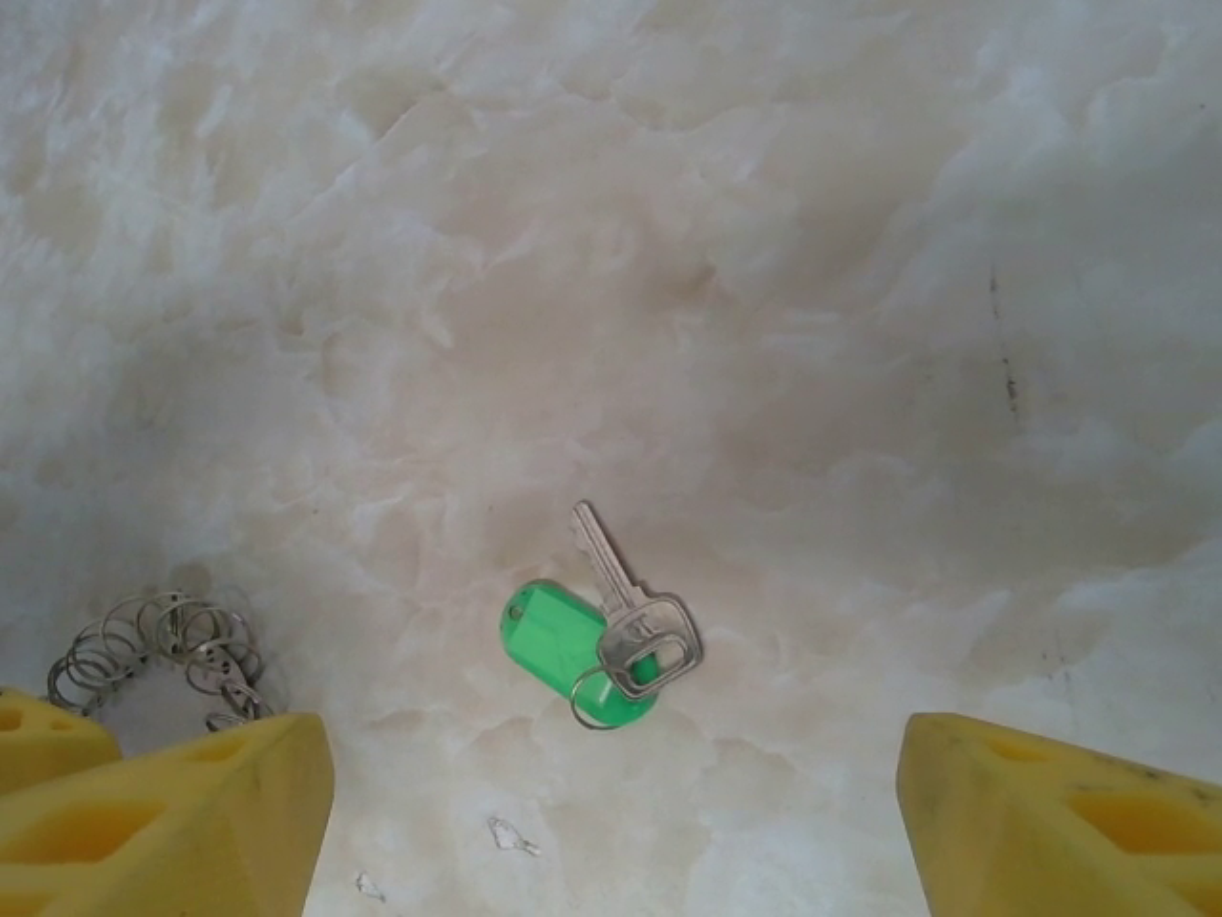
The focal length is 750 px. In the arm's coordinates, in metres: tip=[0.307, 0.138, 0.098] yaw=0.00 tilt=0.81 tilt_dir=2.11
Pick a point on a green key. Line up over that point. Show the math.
Green key: at (554, 629)
Going straight down, the gripper lands at: (800, 695)
Error right in the picture: about -0.062 m
Error up in the picture: about 0.015 m
Picture right, in the arm's axes = (cos(yaw), sin(yaw)) = (cos(0.00), sin(0.00)) = (1.000, 0.000)
Picture up, in the arm's axes = (-sin(yaw), cos(yaw)) = (0.000, 1.000)
Move = error right * picture right + error up * picture up = -0.062 * (1.000, 0.000) + 0.015 * (0.000, 1.000) = (-0.062, 0.015) m
Goal = tip + move = (0.307, 0.138) + (-0.062, 0.015) = (0.245, 0.153) m
Length of the move = sqrt((-0.062)^2 + 0.015^2) = 0.064 m
Lined up before the move (within 0.02 m)? 0.064 >= 0.02, so no
